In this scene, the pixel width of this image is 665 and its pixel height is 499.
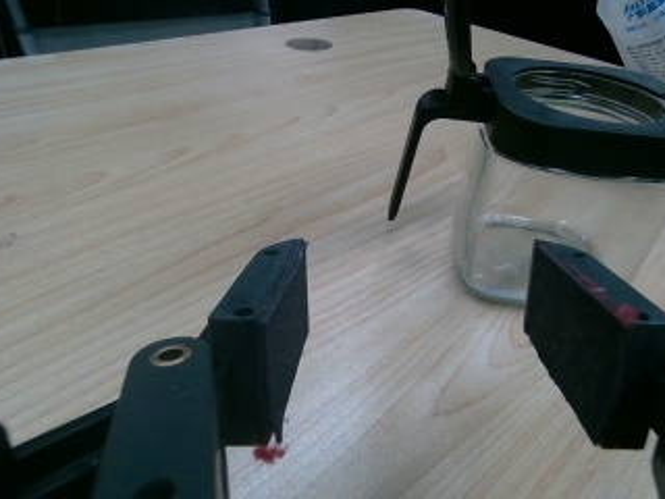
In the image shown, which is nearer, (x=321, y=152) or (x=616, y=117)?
(x=616, y=117)

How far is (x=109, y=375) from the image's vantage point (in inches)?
6.36

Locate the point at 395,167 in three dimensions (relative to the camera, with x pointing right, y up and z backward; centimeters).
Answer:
(4.0, 5.1, -27.9)

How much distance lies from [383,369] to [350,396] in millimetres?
16

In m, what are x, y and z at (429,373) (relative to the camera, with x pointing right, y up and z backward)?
(0.035, -0.045, -0.161)

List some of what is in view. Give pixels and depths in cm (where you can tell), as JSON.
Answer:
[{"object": "table", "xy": [144, 156], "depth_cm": 28.2}, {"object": "glass jar", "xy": [560, 208]}]

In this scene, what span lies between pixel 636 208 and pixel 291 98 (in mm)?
273

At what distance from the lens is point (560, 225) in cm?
15.9

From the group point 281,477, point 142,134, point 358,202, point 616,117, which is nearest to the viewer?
point 281,477

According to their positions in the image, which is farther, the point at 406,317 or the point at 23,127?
the point at 23,127

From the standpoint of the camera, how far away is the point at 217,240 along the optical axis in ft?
0.72

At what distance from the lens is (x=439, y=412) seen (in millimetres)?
149

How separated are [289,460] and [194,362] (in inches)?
3.37

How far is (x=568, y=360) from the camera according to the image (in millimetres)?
81

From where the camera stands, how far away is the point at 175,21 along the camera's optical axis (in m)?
1.54

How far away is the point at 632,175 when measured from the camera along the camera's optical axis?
0.14m

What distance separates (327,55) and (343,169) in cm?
23.2

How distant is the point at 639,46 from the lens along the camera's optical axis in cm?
24.9
